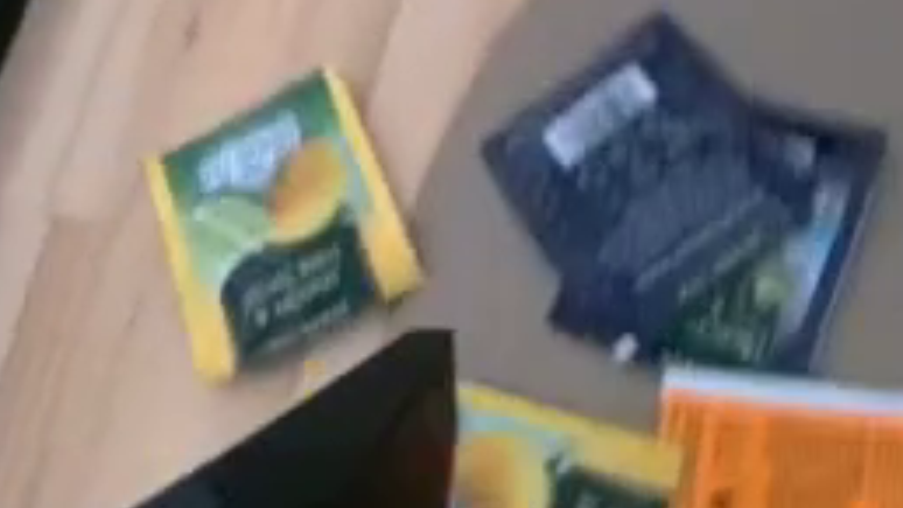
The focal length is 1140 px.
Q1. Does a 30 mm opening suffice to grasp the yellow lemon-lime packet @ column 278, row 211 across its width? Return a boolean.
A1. False

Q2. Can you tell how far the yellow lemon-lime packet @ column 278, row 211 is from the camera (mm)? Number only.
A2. 312

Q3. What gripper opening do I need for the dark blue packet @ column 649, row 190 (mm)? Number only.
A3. 64

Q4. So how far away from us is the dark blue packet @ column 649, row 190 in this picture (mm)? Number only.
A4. 288

